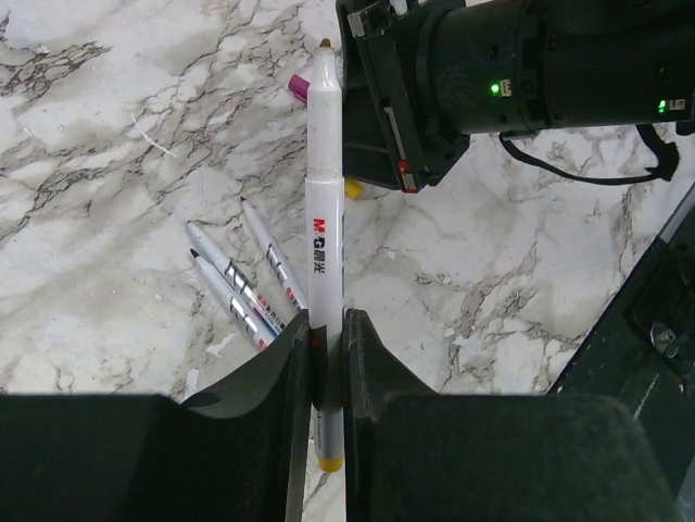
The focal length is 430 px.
### what is distance of point (679, 77) to the camera
Report lengths in mm.
140 millimeters

### Next: point (350, 116) or point (483, 103), which is closer to the camera?
point (483, 103)

### Point (350, 116) to point (480, 221), how far, in mm?
148 millimeters

### How far is point (211, 248) from where the picture was taken, in mm?
254 millimeters

### Let me know how far beyond point (480, 221) point (649, 213) sits along the viewing direction. Report lengths in mm.
74 millimeters

### Quick sanity check: point (416, 101) more than 340 millimeters out from the camera?
nope

